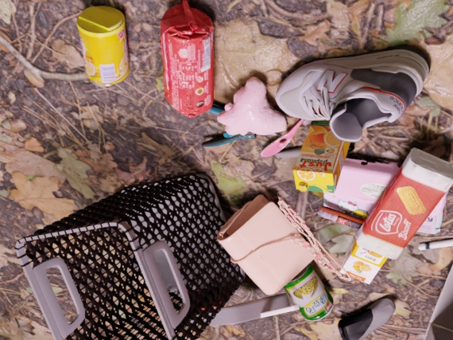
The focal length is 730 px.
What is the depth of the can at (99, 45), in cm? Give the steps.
Edges: (99, 5), (107, 86)
Physical span across the line of sight ≈ 12.0 cm
Span in pixels = √((107 − 99)² + (86 − 5)²) = 81 px
Distance from the camera = focal length × physical span ÷ span in pixels = 730 × 12.0 ÷ 81 = 108.1 cm
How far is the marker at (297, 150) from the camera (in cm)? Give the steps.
Edges: (276, 154), (352, 149)
Physical span across the line of sight ≈ 12.1 cm
Span in pixels = √((352 − 276)² + (154 − 149)²) = 76 px
Distance from the camera = focal length × physical span ÷ span in pixels = 730 × 12.1 ÷ 76 = 116.2 cm
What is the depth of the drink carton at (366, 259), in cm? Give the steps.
Edges: (348, 254), (377, 274)
Physical span across the line of sight ≈ 6.1 cm
Span in pixels = √((377 − 348)² + (274 − 254)²) = 35 px
Distance from the camera = focal length × physical span ÷ span in pixels = 730 × 6.1 ÷ 35 = 127.2 cm
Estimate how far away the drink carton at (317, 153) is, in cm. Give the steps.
Edges: (326, 124), (303, 191)
Physical span across the line of sight ≈ 10.5 cm
Span in pixels = √((326 − 303)² + (191 − 124)²) = 71 px
Distance from the camera = focal length × physical span ÷ span in pixels = 730 × 10.5 ÷ 71 = 108.0 cm
